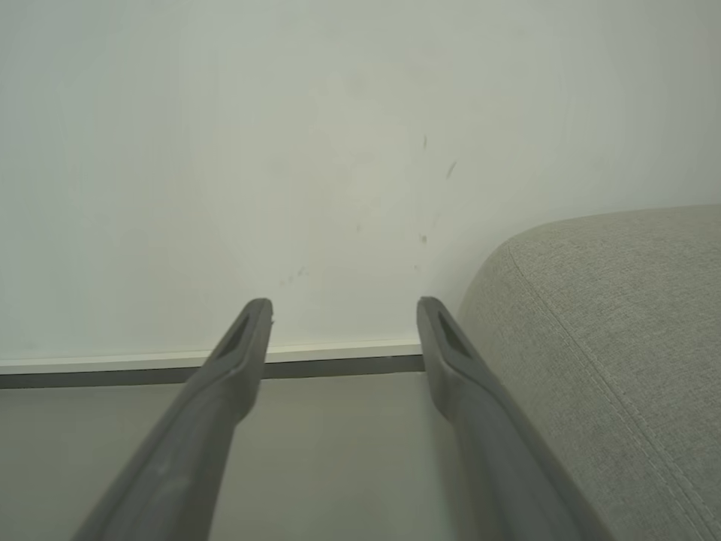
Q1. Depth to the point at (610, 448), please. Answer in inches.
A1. 7.0 inches

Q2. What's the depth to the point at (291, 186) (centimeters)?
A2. 46.3 centimeters

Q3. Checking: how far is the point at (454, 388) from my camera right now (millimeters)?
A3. 78 millimeters

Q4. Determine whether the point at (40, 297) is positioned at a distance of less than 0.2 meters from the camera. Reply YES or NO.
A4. NO

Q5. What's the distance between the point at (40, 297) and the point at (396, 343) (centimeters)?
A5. 56.4 centimeters

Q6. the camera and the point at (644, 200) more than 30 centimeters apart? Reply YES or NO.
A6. YES

